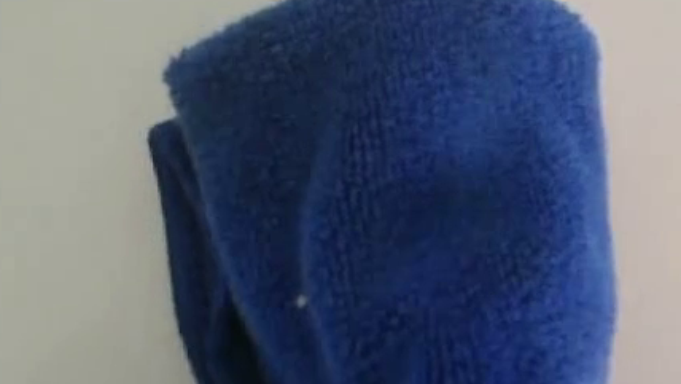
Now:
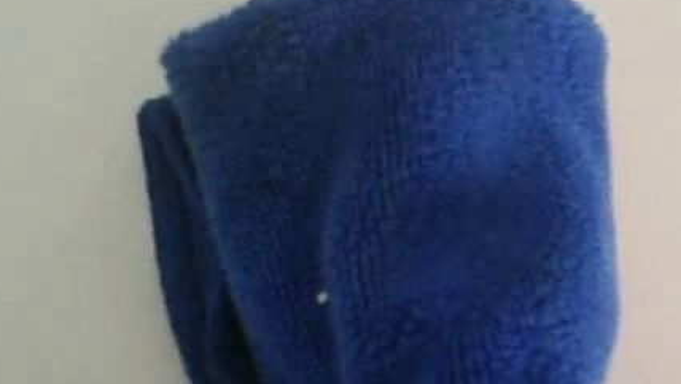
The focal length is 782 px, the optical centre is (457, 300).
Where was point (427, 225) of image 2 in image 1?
moved
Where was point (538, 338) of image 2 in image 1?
moved
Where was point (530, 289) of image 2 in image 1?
moved
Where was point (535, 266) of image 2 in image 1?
moved
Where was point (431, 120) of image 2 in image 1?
moved
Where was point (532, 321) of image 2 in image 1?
moved
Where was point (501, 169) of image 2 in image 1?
moved
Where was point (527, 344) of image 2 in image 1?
moved
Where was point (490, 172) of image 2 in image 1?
moved
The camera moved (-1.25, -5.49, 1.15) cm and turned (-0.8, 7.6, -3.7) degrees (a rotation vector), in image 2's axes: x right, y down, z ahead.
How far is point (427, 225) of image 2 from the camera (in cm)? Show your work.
In image 1: it moved, so can't triangulate
Depth ≈ 9.3 cm
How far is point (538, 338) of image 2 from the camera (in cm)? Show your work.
In image 1: it moved, so can't triangulate
Depth ≈ 8.9 cm
